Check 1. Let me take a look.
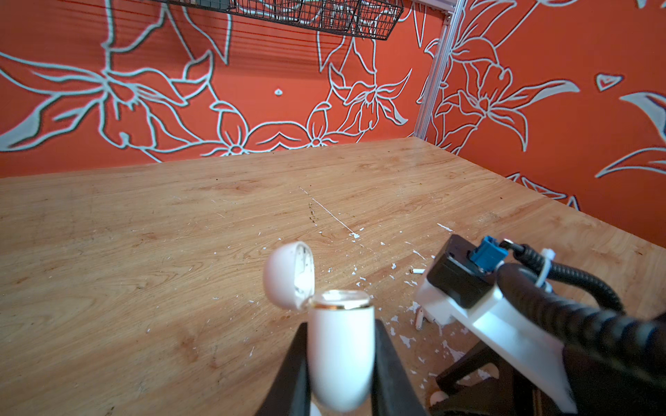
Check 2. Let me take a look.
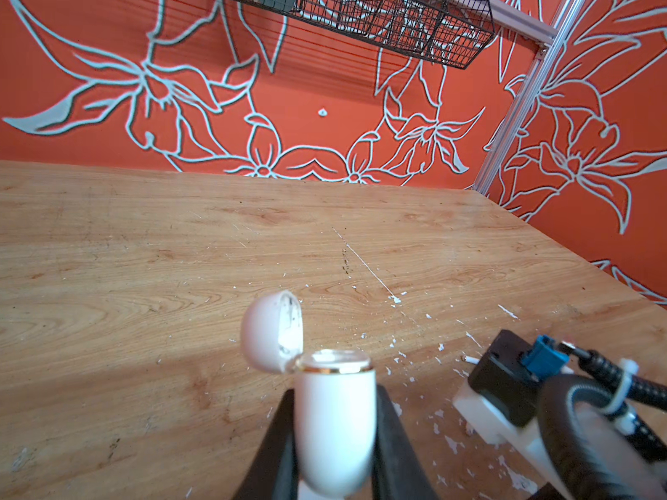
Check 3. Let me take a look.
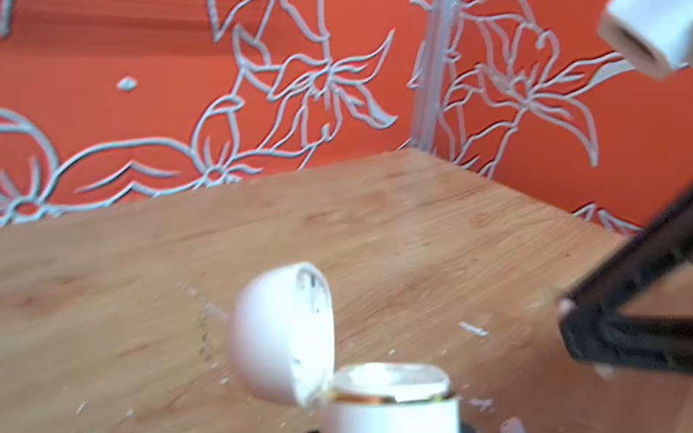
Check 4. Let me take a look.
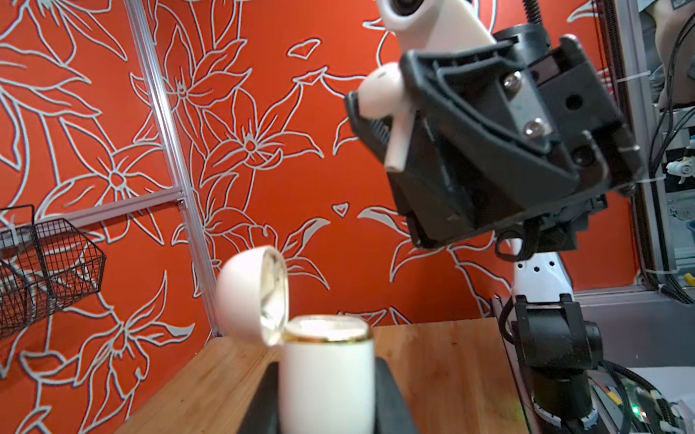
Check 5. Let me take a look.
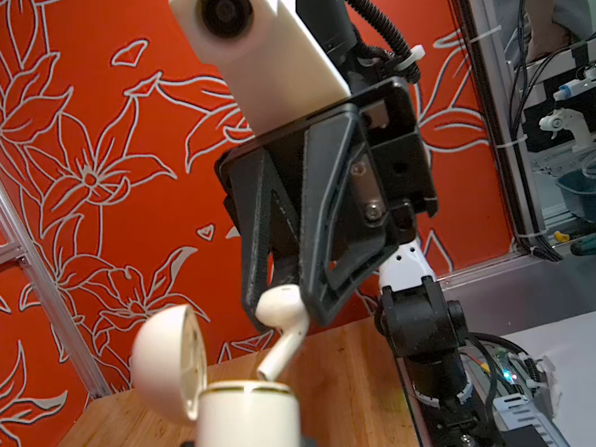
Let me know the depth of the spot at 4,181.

803 millimetres.

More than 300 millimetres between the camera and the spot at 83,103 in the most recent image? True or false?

True.

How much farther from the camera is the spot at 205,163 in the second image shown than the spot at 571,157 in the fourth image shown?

436 millimetres.

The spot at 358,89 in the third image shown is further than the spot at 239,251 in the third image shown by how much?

317 millimetres.

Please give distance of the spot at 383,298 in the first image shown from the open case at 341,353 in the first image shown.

241 millimetres.

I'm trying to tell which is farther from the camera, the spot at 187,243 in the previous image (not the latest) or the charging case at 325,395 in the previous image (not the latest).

The spot at 187,243 in the previous image (not the latest).

